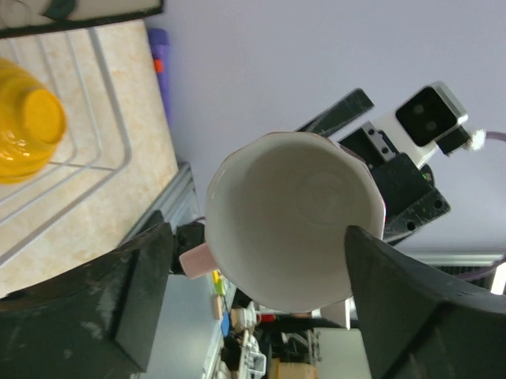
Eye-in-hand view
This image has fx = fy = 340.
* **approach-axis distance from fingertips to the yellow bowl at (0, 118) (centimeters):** 15.8
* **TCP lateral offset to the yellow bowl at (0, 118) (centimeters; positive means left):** +22.6
